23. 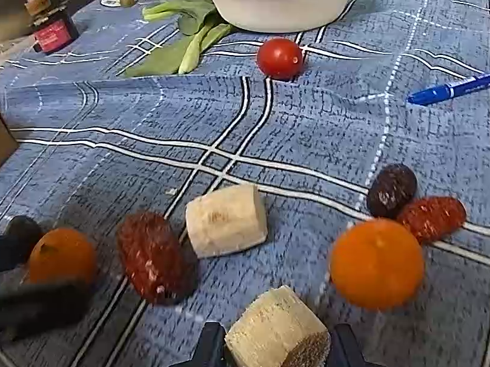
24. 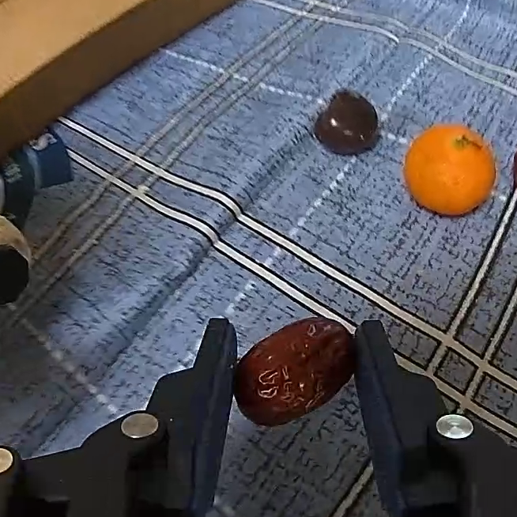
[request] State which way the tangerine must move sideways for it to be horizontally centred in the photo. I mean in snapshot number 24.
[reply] left
